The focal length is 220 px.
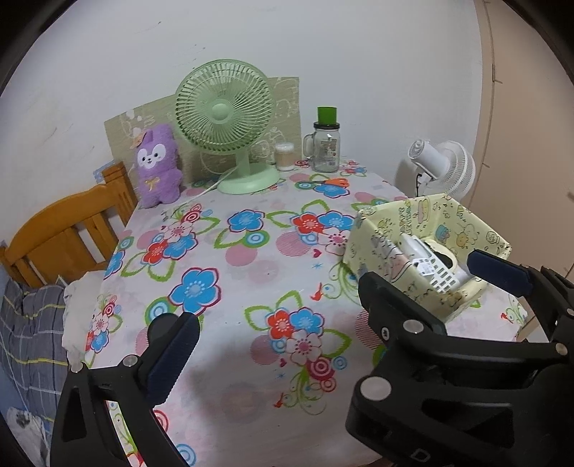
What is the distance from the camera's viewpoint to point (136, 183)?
1.769 feet

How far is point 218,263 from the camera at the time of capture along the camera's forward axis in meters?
0.339

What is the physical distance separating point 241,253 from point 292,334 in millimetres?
164

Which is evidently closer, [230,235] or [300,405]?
[300,405]

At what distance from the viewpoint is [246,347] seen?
233mm

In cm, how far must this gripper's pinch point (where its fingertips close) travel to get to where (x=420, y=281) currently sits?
12.3

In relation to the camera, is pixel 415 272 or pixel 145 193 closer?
pixel 415 272

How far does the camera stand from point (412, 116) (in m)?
0.673

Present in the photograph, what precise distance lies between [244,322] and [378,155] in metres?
0.786

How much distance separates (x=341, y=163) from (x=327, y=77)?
29.4 cm

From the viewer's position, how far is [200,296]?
0.291 meters

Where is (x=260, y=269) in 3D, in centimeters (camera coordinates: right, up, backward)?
(-4.3, -2.7, -32.5)

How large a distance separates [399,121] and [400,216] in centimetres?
66.4

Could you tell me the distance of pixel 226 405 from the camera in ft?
0.592

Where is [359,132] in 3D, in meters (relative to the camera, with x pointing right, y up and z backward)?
(0.247, 0.420, -0.673)

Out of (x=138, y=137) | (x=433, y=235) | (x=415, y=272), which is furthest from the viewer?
(x=138, y=137)

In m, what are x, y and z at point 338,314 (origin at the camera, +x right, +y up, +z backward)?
(0.060, -0.078, -0.259)

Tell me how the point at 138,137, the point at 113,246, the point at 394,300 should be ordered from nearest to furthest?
the point at 394,300, the point at 138,137, the point at 113,246

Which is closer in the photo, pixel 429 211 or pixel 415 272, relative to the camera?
pixel 415 272

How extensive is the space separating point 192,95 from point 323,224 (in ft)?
1.200

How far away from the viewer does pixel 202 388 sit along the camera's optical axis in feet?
0.634

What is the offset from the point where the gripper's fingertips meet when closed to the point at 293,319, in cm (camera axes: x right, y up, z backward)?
(0.6, -4.8, -12.8)

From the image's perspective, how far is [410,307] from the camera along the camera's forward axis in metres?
0.069

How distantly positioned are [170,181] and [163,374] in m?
0.546

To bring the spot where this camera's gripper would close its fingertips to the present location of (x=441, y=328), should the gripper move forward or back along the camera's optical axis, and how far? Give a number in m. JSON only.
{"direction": "back", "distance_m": 0.075}

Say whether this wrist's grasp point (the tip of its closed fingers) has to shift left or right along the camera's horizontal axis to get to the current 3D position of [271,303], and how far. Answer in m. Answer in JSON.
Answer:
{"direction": "left", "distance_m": 0.023}

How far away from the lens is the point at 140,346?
0.741 ft
